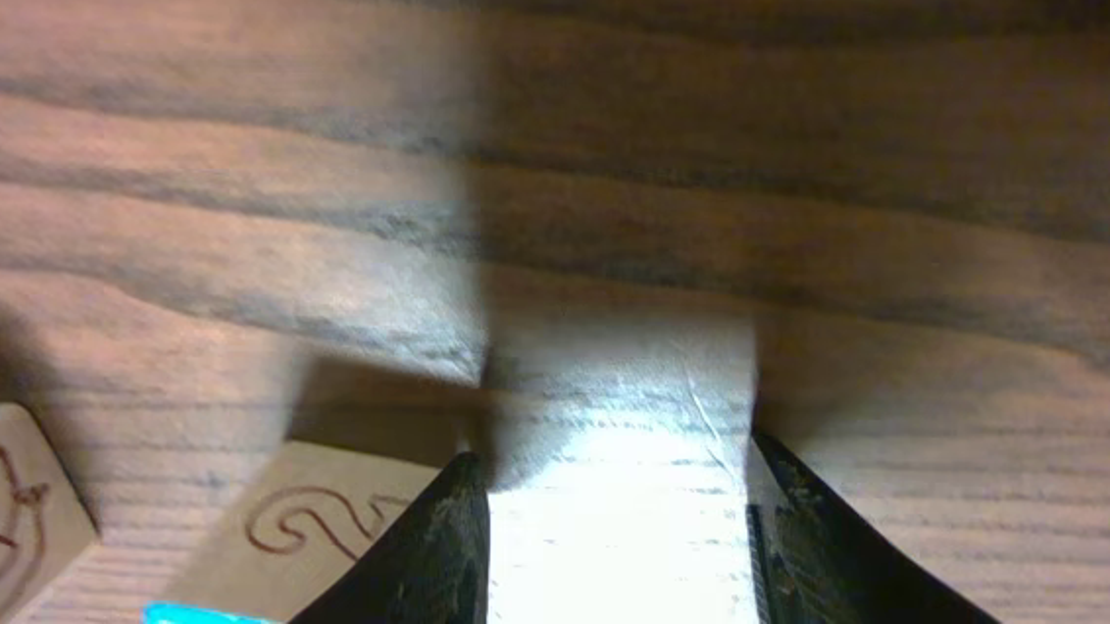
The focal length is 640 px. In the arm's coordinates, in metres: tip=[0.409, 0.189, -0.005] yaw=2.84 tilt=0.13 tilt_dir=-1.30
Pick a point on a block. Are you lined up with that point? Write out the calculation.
Block: pixel (38, 532)
Spot straight below the gripper: (600, 485)
Error right in the picture ≈ -0.089 m
Error up in the picture ≈ -0.009 m
Picture right, in the arm's axes = (cos(yaw), sin(yaw)) = (cos(2.84), sin(2.84)) = (-0.955, 0.297)
Picture up, in the arm's axes = (-sin(yaw), cos(yaw)) = (-0.297, -0.955)
Move = error right × picture right + error up × picture up = -0.089 × (-0.955, 0.297) + (-0.009) × (-0.297, -0.955) = (0.088, -0.018) m
Goal = tip + move = (0.409, 0.189) + (0.088, -0.018) = (0.497, 0.171) m
Distance to move = √(0.088² + (-0.018)²) = 0.090 m
Lined up (within 0.02 m)? 0.090 ≥ 0.02, so no
